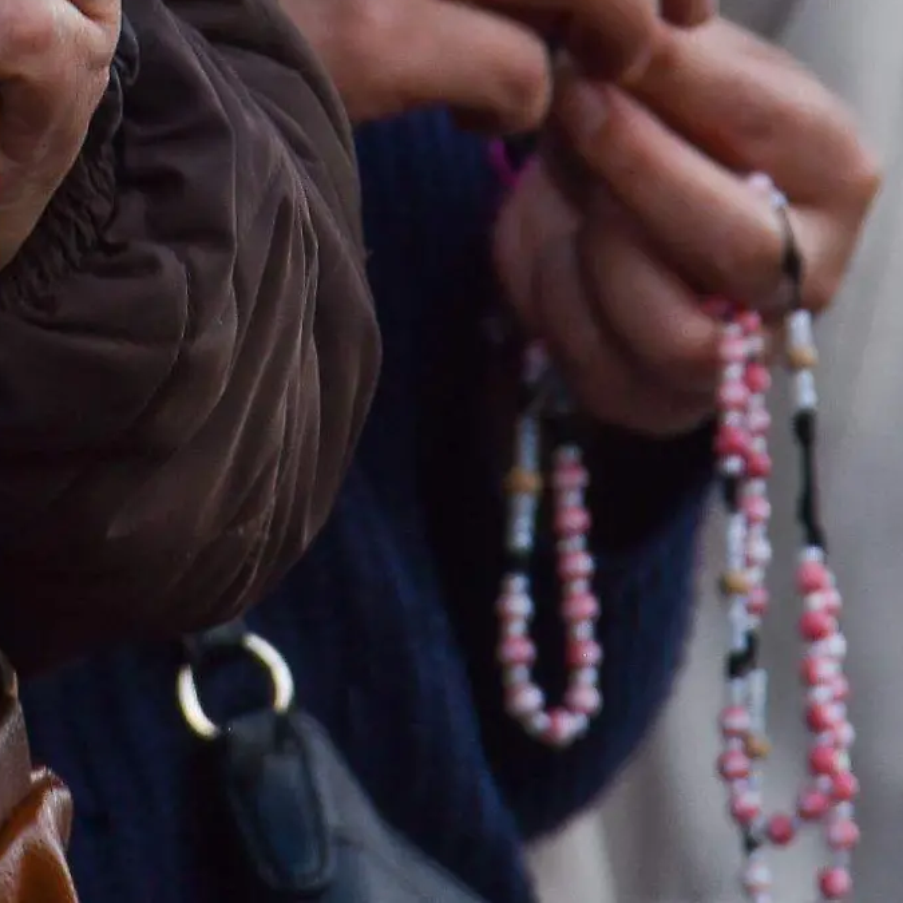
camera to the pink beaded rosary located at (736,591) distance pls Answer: 90.2 centimetres.
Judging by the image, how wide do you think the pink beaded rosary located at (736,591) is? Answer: 6.4 centimetres.
